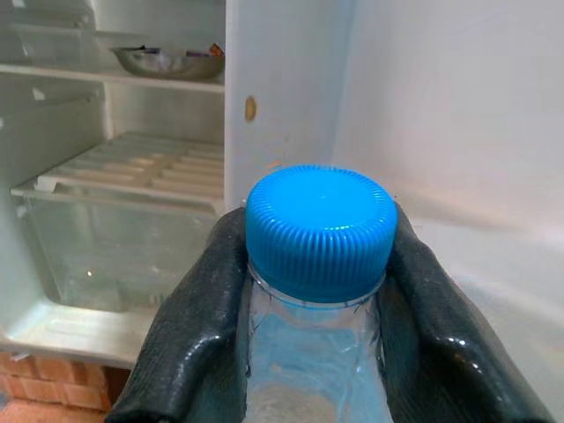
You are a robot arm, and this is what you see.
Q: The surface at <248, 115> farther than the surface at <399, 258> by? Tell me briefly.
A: About 5.7 inches further away.
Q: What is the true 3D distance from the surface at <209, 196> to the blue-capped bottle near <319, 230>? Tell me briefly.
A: 17.8 inches or so.
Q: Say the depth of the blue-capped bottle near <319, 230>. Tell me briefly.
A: 2.5 inches.
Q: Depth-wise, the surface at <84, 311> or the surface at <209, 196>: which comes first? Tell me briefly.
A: The surface at <209, 196>, it seems.
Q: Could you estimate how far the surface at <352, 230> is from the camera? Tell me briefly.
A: That's 2.5 inches.
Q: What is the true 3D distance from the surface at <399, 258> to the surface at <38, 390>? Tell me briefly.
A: Roughly 31.8 inches in a straight line.
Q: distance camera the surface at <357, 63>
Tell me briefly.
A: Close to 8.8 inches.
